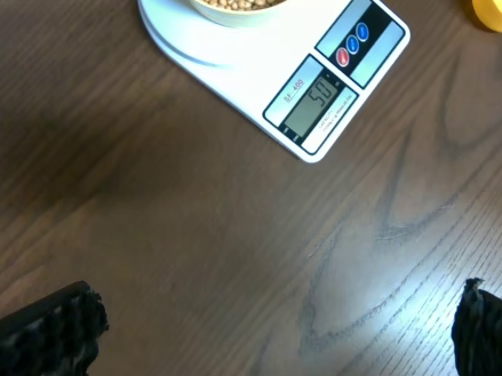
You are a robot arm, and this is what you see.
Q: The gripper tips — how far from the scale at pixel (295, 69), in inches? Answer in JSON.
A: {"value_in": 9.7}
Q: The gripper tips — how far from the bowl at pixel (231, 18), in inches? Answer in JSON.
A: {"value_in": 8.9}
